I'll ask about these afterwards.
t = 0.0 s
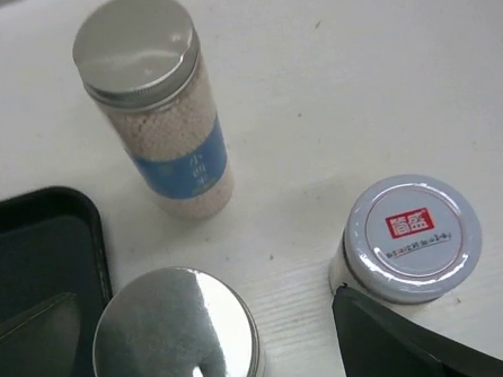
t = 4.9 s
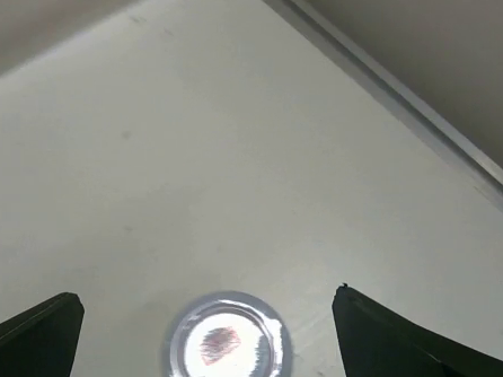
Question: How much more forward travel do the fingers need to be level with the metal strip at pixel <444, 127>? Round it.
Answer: Roughly 22 cm.

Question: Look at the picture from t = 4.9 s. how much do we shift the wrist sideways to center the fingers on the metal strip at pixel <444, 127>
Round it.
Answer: Best guess: 19 cm to the right.

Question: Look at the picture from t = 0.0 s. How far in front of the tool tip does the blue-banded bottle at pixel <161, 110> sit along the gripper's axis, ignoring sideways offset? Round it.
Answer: Approximately 10 cm.

